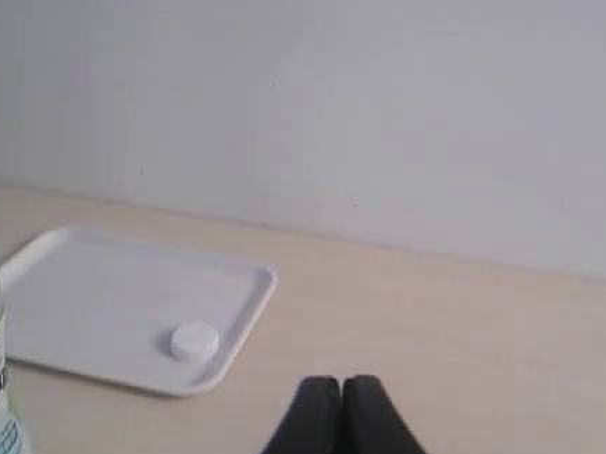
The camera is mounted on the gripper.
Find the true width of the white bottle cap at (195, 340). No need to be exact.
4 centimetres
